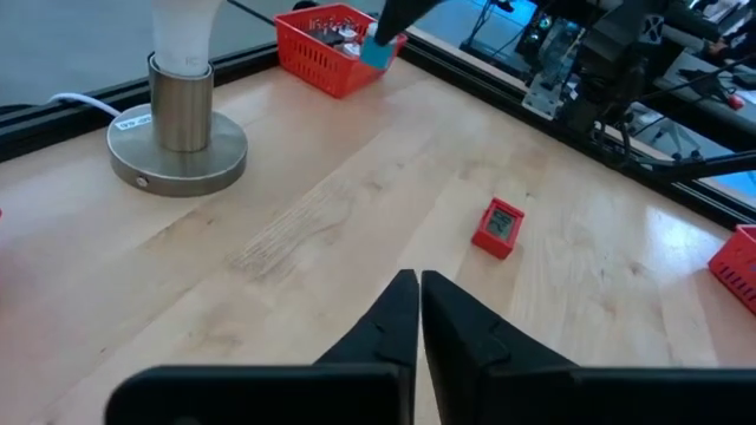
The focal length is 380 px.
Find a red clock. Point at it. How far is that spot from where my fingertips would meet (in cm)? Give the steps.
Where the fingertips would meet: at (416, 283), depth ≈ 11.0 cm
Red clock: at (494, 237), depth ≈ 33.2 cm
Forward = object depth − fingertip depth = 33.2 − 11.0 = 22.2 cm
Right of the fingertips ≈ 8.8 cm
Down from the fingertips ≈ -0.1 cm
Total distance = √(forward² + right² + down²) = √(22.2² + 8.8² + (-0.1)²) = 23.9 cm
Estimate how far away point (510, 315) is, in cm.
29.4
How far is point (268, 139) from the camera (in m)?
0.358
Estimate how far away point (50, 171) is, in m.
0.258
